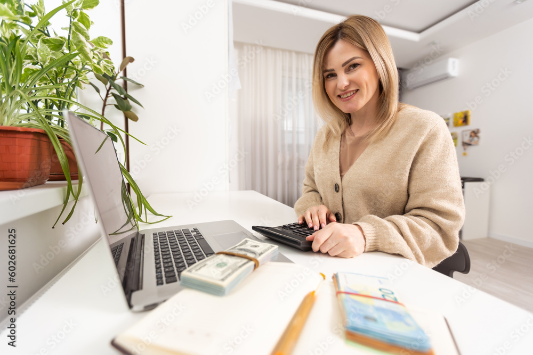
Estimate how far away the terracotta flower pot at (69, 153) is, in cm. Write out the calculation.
Edges: (61, 138), (61, 180)
True span ≈ 10.3 cm
Apparent span = 180 - 138 = 42 px
Focal length ≈ 250 px
Depth = focal length · true span / apparent span = 250 · 10.3 / 42 = 61.3 cm
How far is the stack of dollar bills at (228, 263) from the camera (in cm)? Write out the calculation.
Edges: (189, 288), (275, 245)
True span ≈ 11.8 cm
Apparent span = √((275 - 189)² + (288 - 245)²) = 96 px
Depth = focal length · true span / apparent span = 250 · 11.8 / 96 = 30.7 cm
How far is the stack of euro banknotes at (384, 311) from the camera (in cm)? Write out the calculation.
Edges: (335, 273), (433, 354)
True span ≈ 13.5 cm
Apparent span = √((433 - 335)² + (354 - 273)²) = 127 px
Depth = focal length · true span / apparent span = 250 · 13.5 / 127 = 26.6 cm
